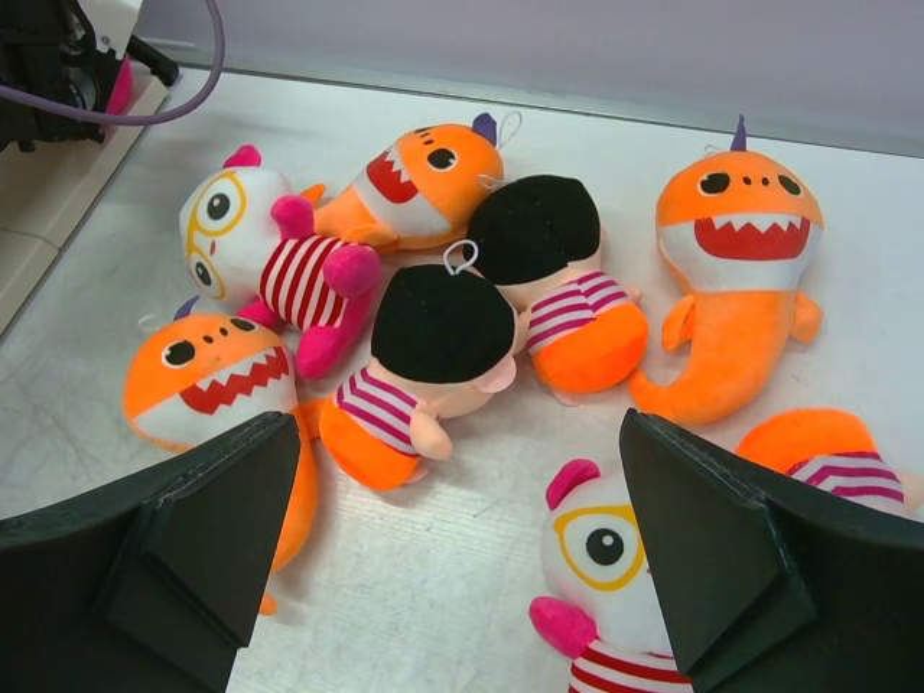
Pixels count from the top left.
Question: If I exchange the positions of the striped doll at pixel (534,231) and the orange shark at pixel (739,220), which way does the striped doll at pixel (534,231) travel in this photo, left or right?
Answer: Right.

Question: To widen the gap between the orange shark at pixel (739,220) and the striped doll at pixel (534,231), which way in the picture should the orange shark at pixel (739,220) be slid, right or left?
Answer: Right.

